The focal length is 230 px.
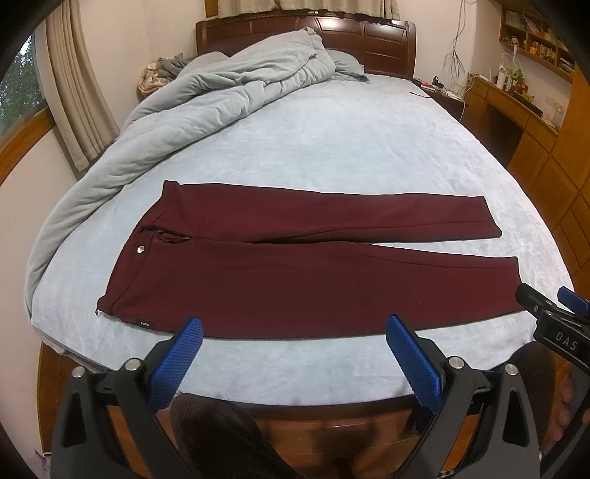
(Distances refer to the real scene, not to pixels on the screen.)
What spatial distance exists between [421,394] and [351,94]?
49.44 inches

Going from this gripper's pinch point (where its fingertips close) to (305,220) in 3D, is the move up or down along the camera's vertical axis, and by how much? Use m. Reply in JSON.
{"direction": "up", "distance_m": 0.094}

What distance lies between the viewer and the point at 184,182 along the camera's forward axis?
0.556 metres

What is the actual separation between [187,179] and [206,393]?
0.532 m

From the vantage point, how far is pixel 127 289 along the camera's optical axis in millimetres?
355

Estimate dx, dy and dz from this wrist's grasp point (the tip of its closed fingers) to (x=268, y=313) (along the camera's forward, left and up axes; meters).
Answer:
(0.217, 0.039, -0.064)

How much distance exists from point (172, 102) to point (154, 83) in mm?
831

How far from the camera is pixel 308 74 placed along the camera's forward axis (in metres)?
0.949

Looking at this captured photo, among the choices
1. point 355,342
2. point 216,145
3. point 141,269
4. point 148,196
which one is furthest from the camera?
point 216,145

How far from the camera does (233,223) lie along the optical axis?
17.74 inches

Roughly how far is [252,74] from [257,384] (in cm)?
112.8

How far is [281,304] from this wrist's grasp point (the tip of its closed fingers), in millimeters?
230

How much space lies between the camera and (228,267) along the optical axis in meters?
0.392

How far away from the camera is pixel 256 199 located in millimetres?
496

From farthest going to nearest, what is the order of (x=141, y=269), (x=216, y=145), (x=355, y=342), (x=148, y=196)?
(x=216, y=145), (x=148, y=196), (x=141, y=269), (x=355, y=342)

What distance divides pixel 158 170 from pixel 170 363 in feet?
2.349

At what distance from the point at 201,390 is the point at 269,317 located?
165 mm

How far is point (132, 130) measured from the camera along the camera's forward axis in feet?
2.120

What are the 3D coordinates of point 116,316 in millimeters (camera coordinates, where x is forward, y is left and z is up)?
(328, 342, -128)

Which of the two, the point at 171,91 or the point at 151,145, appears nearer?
the point at 151,145

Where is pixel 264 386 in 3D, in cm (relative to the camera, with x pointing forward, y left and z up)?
(29.2, 4.3, -20.1)

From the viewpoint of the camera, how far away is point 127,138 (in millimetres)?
603

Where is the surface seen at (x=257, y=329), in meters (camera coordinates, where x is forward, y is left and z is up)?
(0.333, 0.056, -0.122)

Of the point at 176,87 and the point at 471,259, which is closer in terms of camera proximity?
the point at 471,259

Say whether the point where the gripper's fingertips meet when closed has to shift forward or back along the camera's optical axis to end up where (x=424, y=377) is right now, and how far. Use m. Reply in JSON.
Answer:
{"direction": "back", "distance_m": 0.062}

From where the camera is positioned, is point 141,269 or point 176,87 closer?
point 141,269

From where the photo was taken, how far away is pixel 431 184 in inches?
20.61
